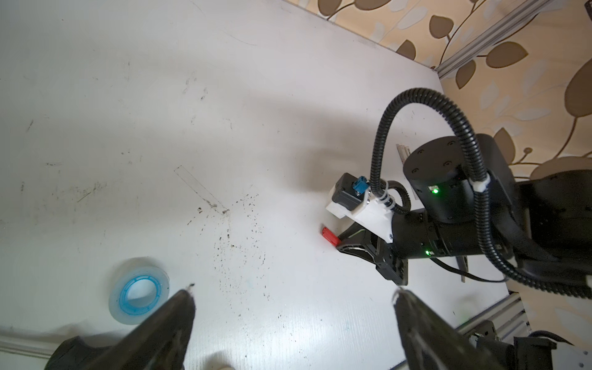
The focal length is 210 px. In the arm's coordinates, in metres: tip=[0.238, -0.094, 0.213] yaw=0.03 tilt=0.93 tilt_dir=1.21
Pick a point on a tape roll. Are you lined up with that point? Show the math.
Tape roll: at (138, 294)
Where the gripper would land if lowered straight down: (219, 282)
Error right in the image ~ -0.082 m
Error up in the image ~ -0.010 m
Image right, in the arm's axes = (cos(yaw), sin(yaw)) = (cos(0.03), sin(0.03)) = (1.000, 0.030)
Image up, in the arm's axes = (-sin(yaw), cos(yaw)) = (-0.030, 1.000)
Move = error right * image right + error up * image up = -0.082 * (1.000, 0.030) + (-0.010) * (-0.030, 1.000) = (-0.082, -0.012) m
Goal = tip + move = (0.238, -0.094) + (-0.082, -0.012) = (0.156, -0.106) m
Length of the move = sqrt((-0.082)**2 + (-0.012)**2) = 0.083 m
Lined up (within 0.02 m)? 0.083 >= 0.02, so no
